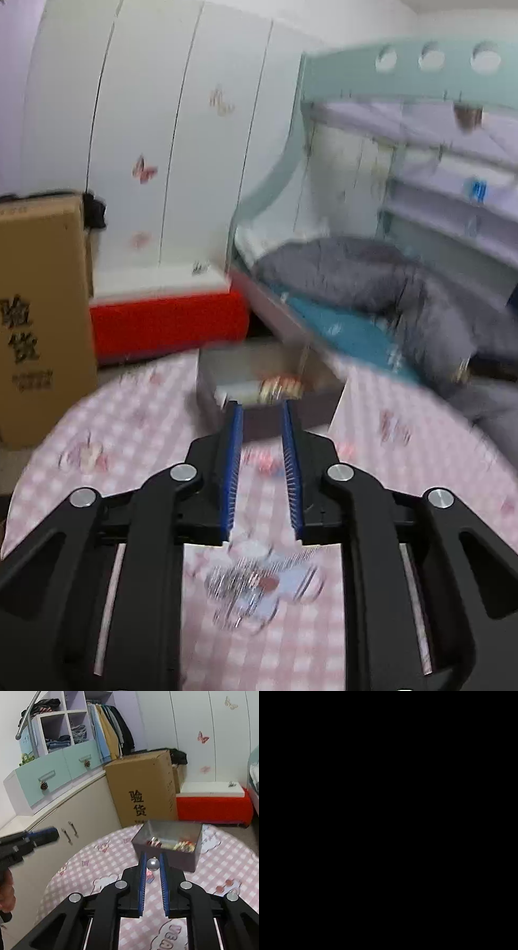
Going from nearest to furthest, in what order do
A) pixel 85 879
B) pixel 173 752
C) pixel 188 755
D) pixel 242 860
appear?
1. pixel 242 860
2. pixel 85 879
3. pixel 173 752
4. pixel 188 755

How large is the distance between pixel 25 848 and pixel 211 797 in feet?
4.620

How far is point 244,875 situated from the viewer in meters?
0.233

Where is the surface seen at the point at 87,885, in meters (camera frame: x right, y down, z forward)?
(-0.111, 0.161, 0.345)

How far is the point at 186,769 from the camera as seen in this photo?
4.911ft

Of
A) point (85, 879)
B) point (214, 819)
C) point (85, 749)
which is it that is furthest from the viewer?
point (214, 819)

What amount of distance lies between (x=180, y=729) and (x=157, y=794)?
84.3 centimetres

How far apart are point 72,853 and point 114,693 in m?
1.616

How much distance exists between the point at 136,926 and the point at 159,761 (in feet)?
2.975

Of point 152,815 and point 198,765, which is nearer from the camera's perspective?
point 152,815

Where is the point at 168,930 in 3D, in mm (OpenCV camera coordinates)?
(61, 193, 204)

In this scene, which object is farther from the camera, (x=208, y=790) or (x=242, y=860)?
(x=208, y=790)

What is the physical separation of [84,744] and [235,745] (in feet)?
4.652

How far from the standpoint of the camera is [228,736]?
108.2 centimetres

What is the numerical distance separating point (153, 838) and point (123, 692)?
161.5 centimetres

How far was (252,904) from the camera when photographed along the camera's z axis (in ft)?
0.573

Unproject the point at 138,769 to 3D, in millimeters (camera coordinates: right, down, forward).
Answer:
(53, -348, 979)

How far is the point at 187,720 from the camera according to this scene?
1186mm

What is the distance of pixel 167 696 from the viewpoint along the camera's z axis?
1.109 metres

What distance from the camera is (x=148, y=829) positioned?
1.296 ft

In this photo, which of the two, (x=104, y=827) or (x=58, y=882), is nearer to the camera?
(x=58, y=882)

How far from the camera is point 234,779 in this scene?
4.212 feet

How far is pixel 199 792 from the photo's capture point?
4.211 feet
